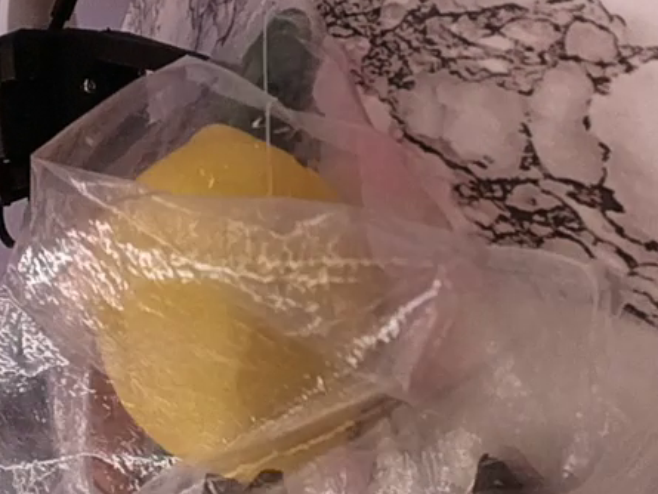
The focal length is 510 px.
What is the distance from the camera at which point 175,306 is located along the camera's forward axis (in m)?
0.100

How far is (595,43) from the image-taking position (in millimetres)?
84

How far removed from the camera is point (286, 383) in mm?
97

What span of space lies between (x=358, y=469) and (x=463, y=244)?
0.063 m

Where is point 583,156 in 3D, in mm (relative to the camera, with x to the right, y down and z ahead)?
(47, -17, 86)

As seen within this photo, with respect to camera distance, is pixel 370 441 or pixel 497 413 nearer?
pixel 497 413

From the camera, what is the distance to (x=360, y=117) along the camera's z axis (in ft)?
0.449

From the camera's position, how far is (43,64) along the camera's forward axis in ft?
0.559

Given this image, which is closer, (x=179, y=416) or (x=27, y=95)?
(x=179, y=416)

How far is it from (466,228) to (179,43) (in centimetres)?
24.7

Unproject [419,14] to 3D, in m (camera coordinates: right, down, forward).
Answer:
(0.023, -0.061, 0.124)

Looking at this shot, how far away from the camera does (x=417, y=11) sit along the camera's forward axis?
0.408ft

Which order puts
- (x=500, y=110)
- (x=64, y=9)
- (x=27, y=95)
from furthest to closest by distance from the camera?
(x=64, y=9)
(x=27, y=95)
(x=500, y=110)

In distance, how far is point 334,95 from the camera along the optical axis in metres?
0.144

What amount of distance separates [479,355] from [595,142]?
4.7 centimetres

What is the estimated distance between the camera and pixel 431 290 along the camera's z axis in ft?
0.325

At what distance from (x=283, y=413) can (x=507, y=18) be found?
97 mm

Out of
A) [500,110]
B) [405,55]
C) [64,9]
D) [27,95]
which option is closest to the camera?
[500,110]

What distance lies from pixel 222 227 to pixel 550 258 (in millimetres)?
63

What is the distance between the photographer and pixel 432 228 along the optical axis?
106 millimetres

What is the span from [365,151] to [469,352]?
5.8 centimetres

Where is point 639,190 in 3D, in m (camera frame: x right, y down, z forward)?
(0.053, -0.010, 0.076)
